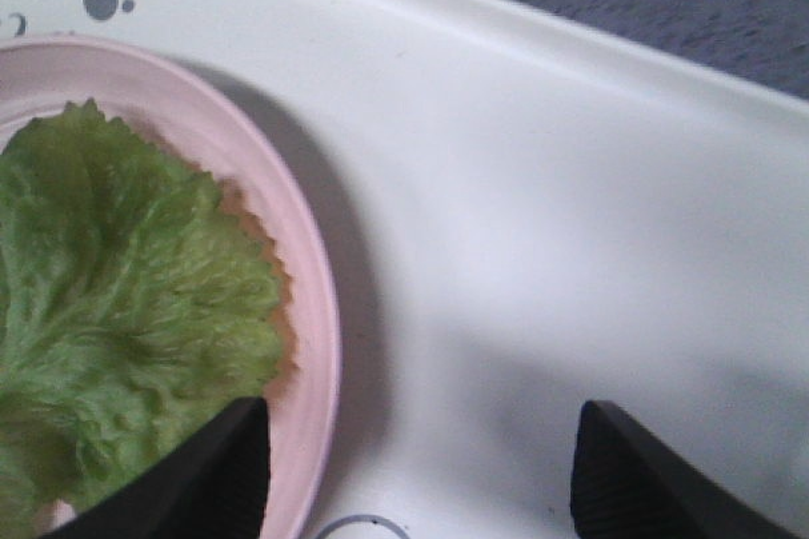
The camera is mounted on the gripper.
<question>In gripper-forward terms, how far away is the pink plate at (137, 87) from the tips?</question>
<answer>13.3 centimetres</answer>
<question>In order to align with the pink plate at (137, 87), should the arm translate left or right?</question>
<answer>left</answer>
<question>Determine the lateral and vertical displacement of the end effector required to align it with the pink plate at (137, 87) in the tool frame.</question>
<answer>left 9.6 centimetres and up 5.3 centimetres</answer>
